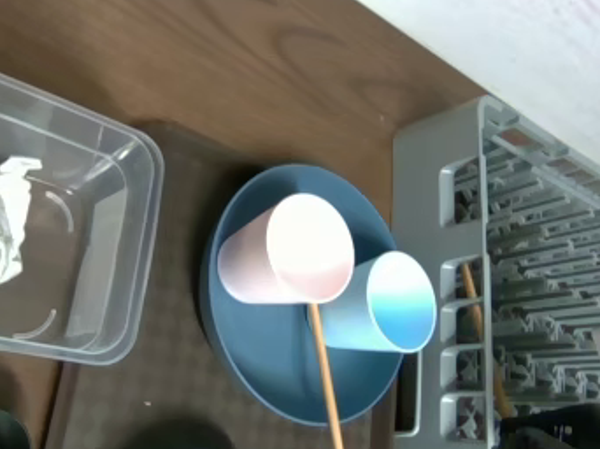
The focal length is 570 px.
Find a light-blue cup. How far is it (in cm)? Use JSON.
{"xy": [393, 325], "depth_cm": 44.5}
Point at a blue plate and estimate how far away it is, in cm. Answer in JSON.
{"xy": [260, 335], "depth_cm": 45.8}
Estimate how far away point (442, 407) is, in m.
0.487
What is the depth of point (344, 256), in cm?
40.9
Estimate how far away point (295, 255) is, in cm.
39.0
